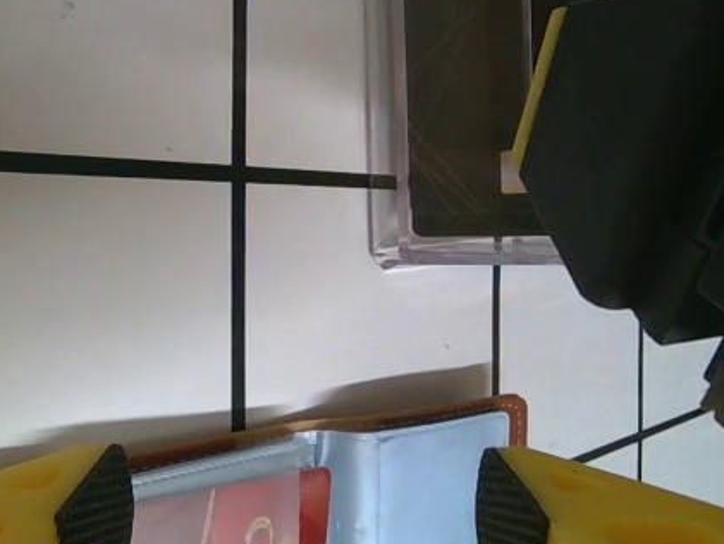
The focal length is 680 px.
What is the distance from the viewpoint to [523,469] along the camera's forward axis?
3.34 inches

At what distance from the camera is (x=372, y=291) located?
190 millimetres

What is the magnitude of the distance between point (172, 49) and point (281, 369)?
0.263 ft

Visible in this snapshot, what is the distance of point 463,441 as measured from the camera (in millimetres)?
202

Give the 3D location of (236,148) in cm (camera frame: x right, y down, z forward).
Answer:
(-3.0, -2.9, 15.7)

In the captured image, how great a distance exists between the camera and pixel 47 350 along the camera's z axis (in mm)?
129

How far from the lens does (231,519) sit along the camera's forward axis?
148 mm

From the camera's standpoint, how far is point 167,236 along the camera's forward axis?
14.6 cm

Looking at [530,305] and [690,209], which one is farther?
[530,305]

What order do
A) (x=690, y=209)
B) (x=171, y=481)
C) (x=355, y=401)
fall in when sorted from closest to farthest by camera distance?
(x=690, y=209), (x=171, y=481), (x=355, y=401)

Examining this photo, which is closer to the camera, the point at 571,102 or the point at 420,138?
the point at 571,102

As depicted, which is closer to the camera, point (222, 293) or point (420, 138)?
point (222, 293)

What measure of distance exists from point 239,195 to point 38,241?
0.05m

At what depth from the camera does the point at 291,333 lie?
171 millimetres

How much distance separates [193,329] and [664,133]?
0.332ft

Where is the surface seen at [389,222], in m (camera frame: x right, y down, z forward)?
(0.007, -0.014, 0.193)

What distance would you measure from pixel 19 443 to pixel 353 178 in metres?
0.10

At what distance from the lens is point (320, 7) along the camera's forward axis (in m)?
0.17

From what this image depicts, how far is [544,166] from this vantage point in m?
0.14

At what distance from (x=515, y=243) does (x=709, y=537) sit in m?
0.13

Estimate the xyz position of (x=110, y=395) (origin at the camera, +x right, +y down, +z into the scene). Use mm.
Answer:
(-52, 26, 139)

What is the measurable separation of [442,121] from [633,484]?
0.12m

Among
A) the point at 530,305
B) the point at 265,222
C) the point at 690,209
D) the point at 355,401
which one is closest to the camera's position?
the point at 690,209
